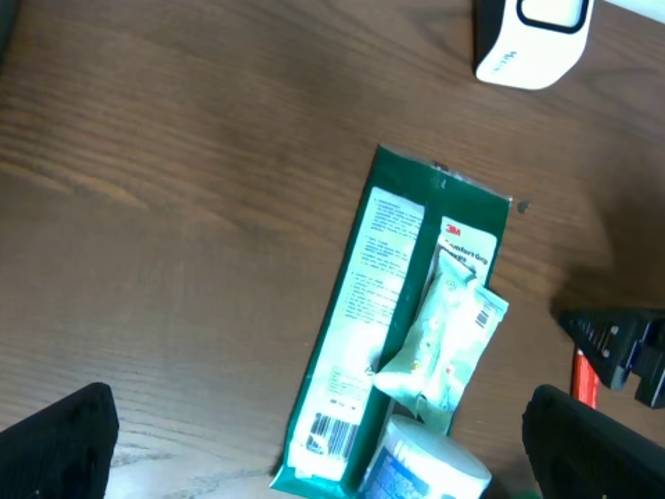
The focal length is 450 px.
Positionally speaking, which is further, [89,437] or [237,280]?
[237,280]

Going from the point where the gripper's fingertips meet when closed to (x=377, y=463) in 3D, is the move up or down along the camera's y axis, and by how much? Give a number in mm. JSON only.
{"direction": "down", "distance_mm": 120}

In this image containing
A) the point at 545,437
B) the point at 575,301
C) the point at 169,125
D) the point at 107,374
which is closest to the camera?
the point at 545,437

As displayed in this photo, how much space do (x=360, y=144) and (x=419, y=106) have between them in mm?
75

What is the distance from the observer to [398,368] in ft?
1.17

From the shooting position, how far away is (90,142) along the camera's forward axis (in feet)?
1.16

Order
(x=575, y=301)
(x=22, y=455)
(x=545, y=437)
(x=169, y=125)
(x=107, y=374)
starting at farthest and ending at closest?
(x=575, y=301), (x=169, y=125), (x=107, y=374), (x=545, y=437), (x=22, y=455)

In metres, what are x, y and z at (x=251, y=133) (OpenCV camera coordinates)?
(-0.071, -0.101, 0.390)

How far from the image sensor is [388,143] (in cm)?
42.3

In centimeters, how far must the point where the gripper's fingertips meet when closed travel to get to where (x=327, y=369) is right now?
28.0

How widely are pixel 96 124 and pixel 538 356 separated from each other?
44.4 centimetres

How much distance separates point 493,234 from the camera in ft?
1.40

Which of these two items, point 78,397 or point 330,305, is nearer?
point 78,397

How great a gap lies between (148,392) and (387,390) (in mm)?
185

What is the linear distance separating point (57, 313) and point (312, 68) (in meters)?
0.30

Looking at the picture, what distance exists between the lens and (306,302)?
382 mm

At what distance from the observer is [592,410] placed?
3.21 inches

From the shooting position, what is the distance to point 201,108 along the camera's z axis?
1.251 feet

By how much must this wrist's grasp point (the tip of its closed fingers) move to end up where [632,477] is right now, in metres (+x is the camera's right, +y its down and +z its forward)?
(0.048, -0.001, -0.029)

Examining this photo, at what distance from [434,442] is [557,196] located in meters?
0.28

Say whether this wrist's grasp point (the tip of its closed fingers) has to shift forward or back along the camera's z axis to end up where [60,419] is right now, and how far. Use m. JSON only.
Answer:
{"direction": "back", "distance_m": 0.019}

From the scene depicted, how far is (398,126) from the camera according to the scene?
42.8 centimetres

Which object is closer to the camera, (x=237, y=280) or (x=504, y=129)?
(x=237, y=280)

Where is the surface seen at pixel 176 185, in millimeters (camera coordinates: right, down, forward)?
(-129, -53, 367)

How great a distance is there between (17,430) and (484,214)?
0.41 m

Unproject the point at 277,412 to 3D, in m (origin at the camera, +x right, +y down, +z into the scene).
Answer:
(-0.045, 0.132, 0.363)

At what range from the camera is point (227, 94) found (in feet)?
1.28
